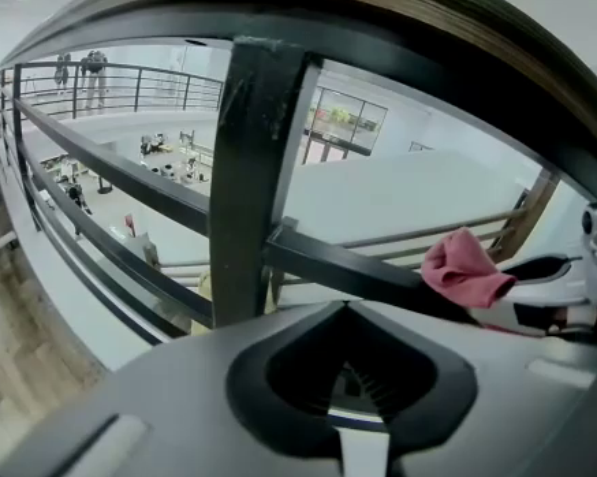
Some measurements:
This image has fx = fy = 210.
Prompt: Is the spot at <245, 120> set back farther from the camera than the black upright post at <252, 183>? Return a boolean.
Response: False

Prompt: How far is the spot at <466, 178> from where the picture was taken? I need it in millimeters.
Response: Estimated at 1101 mm.

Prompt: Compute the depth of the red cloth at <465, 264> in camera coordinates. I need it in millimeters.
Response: Around 119 mm.

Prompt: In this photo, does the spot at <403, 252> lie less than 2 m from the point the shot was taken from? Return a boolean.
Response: True

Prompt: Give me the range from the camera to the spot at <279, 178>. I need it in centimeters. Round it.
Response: About 14 cm from the camera.

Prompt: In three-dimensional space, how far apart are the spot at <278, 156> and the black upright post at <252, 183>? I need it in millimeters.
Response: I get 29 mm.

